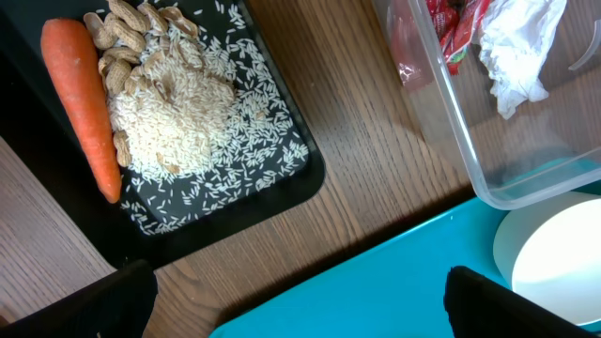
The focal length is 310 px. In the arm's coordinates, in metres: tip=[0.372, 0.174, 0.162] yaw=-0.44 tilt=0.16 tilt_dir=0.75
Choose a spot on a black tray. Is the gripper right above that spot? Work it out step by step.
Black tray: at (36, 130)
Where the gripper would land: (289, 150)
Gap right in the picture ~ -0.188 m
Gap up in the picture ~ 0.019 m
Picture right, in the arm's axes = (cos(yaw), sin(yaw)) = (cos(-0.44), sin(-0.44)) = (0.905, -0.426)
Picture up, in the arm's axes = (-sin(yaw), cos(yaw)) = (0.426, 0.905)
Move = gap right * picture right + gap up * picture up = -0.188 * (0.905, -0.426) + 0.019 * (0.426, 0.905) = (-0.162, 0.097) m
Goal = tip + move = (0.372, 0.174) + (-0.162, 0.097) = (0.210, 0.271) m
Length of the move = sqrt((-0.162)**2 + 0.097**2) = 0.189 m
Lined up (within 0.02 m)? 0.189 >= 0.02, so no
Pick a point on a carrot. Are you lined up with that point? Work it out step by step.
Carrot: at (69, 55)
Where the gripper would land: (289, 150)
Gap right in the picture ~ -0.144 m
Gap up in the picture ~ 0.071 m
Picture right, in the arm's axes = (cos(yaw), sin(yaw)) = (cos(-0.44), sin(-0.44)) = (0.905, -0.426)
Picture up, in the arm's axes = (-sin(yaw), cos(yaw)) = (0.426, 0.905)
Move = gap right * picture right + gap up * picture up = -0.144 * (0.905, -0.426) + 0.071 * (0.426, 0.905) = (-0.100, 0.126) m
Goal = tip + move = (0.372, 0.174) + (-0.100, 0.126) = (0.272, 0.300) m
Length of the move = sqrt((-0.100)**2 + 0.126**2) = 0.161 m
Lined up (within 0.02 m)? 0.161 >= 0.02, so no
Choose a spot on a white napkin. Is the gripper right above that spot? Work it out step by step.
White napkin: at (520, 22)
Where the gripper would land: (289, 150)
Gap right in the picture ~ 0.155 m
Gap up in the picture ~ 0.095 m
Picture right, in the arm's axes = (cos(yaw), sin(yaw)) = (cos(-0.44), sin(-0.44)) = (0.905, -0.426)
Picture up, in the arm's axes = (-sin(yaw), cos(yaw)) = (0.426, 0.905)
Move = gap right * picture right + gap up * picture up = 0.155 * (0.905, -0.426) + 0.095 * (0.426, 0.905) = (0.181, 0.020) m
Goal = tip + move = (0.372, 0.174) + (0.181, 0.020) = (0.553, 0.194) m
Length of the move = sqrt(0.181**2 + 0.020**2) = 0.182 m
Lined up (within 0.02 m)? 0.182 >= 0.02, so no
